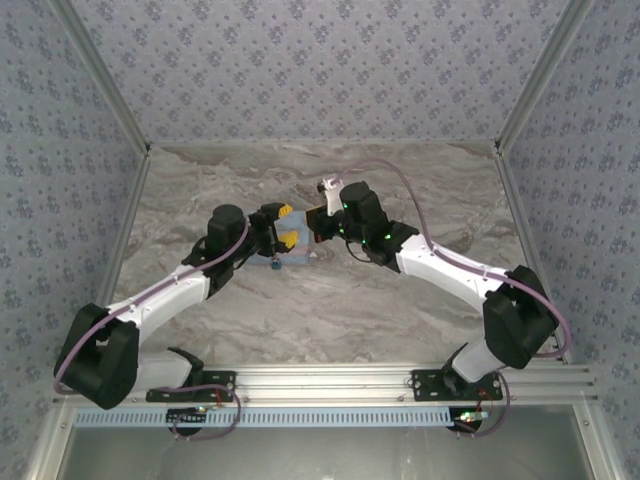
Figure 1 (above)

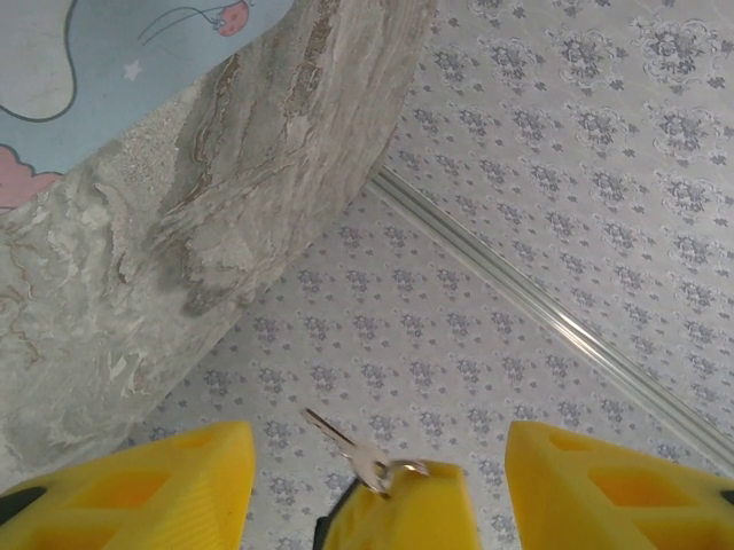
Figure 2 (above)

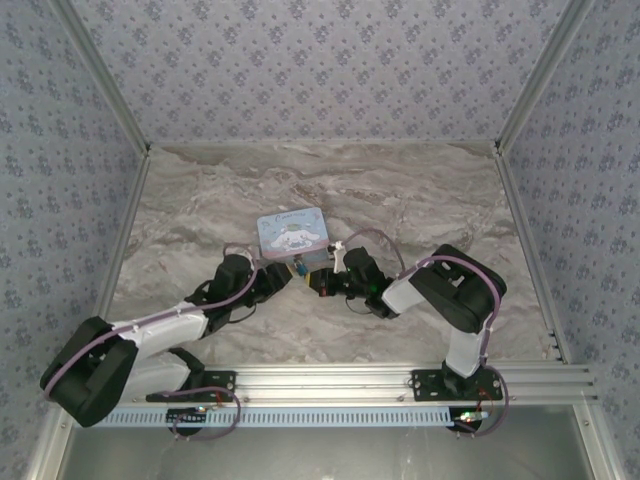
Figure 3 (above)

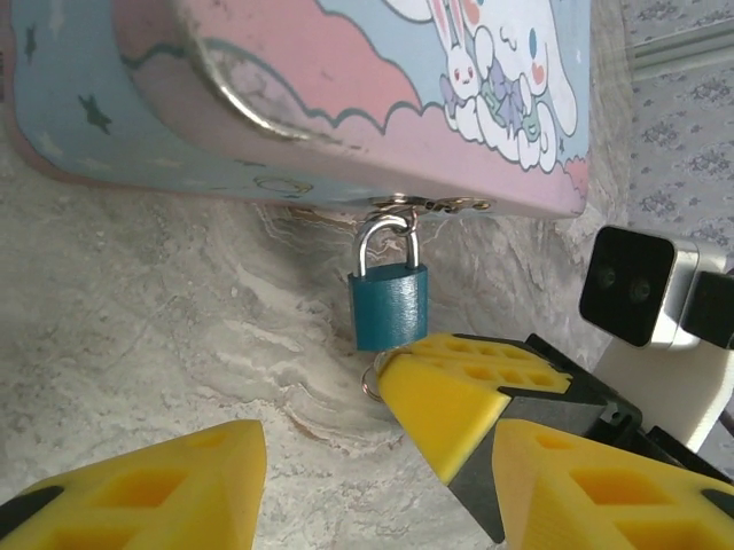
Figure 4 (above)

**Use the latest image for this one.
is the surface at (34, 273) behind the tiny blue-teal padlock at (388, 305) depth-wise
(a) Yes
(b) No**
b

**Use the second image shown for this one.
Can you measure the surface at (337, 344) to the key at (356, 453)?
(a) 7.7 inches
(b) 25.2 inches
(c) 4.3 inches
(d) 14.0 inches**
b

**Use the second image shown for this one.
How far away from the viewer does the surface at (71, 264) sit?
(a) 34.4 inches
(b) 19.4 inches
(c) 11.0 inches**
c

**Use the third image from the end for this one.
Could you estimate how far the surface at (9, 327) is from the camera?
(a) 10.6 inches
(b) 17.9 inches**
a

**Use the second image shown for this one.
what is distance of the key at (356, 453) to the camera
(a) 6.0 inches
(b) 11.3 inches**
a

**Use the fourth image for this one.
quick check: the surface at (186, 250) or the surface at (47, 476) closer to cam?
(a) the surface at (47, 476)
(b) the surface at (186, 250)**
a

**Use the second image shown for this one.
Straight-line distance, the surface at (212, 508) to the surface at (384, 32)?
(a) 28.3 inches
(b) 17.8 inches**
b

